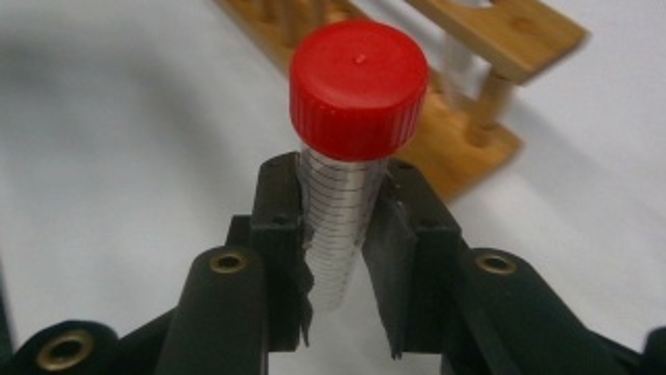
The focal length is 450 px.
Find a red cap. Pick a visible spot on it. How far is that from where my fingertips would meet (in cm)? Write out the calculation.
Where the fingertips would meet: pixel (326, 203), depth ≈ 11.2 cm
Red cap: pixel (361, 69), depth ≈ 5.5 cm
Ahead = object depth − fingertip depth = 5.5 − 11.2 = -5.7 cm
Right of the fingertips ≈ 0.0 cm
Down from the fingertips ≈ -2.0 cm
Distance = √(ahead² + right² + down²) = √((-5.7)² + 0.0² + (-2.0)²) = 6.0 cm
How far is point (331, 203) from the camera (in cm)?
7.9
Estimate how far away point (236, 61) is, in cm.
30.1
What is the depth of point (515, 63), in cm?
16.8
